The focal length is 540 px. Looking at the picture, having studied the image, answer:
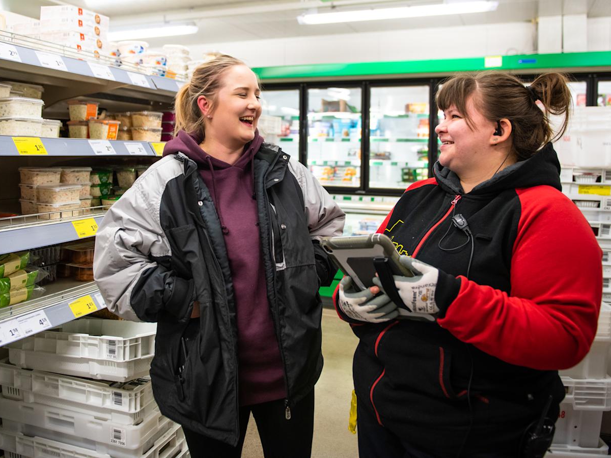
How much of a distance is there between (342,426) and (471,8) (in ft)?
13.1

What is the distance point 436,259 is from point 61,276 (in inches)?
78.5

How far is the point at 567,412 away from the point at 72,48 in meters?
2.84

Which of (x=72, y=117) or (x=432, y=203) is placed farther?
(x=72, y=117)

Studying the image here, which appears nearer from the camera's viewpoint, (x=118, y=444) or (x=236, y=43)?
(x=118, y=444)

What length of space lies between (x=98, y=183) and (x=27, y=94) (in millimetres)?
588

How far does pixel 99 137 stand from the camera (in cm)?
257

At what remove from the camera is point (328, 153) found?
7096 mm

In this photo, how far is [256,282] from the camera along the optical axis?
1.61 meters

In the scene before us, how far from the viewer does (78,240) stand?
282 cm

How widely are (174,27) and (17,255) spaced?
4967mm

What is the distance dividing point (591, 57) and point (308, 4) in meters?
2.87

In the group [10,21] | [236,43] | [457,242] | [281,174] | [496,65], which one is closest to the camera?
[457,242]

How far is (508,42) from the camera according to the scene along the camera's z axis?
6.60 meters

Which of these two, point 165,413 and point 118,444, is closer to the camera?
point 165,413

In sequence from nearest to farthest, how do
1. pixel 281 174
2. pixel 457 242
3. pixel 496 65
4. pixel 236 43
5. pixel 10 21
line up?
1. pixel 457 242
2. pixel 281 174
3. pixel 10 21
4. pixel 496 65
5. pixel 236 43

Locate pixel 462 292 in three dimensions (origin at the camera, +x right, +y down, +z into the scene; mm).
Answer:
(344, 140, 1214)

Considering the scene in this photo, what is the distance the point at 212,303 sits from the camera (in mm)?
1519

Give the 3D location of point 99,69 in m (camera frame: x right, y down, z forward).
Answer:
(-0.89, -0.69, 2.29)

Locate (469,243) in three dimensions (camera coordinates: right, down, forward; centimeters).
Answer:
(40, 4, 137)

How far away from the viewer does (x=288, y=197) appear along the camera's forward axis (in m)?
1.74

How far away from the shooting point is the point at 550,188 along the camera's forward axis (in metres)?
1.37

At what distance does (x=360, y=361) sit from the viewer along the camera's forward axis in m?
1.57
